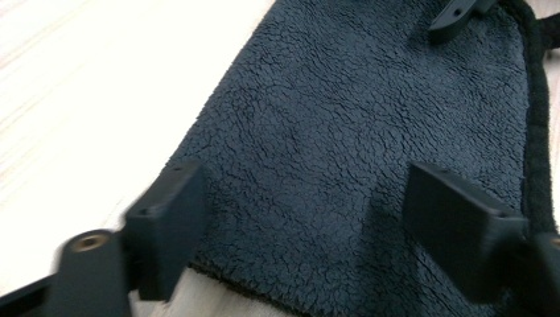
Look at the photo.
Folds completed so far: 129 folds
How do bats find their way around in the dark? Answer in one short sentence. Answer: Many bats make high-pitched calls and listen for the echoes.
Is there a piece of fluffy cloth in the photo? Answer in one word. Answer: Yes
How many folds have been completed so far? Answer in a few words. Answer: 129 folds
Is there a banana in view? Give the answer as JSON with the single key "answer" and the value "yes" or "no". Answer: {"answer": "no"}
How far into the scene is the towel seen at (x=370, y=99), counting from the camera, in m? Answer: About 0.133 meters.
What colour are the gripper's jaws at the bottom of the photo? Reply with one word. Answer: Black
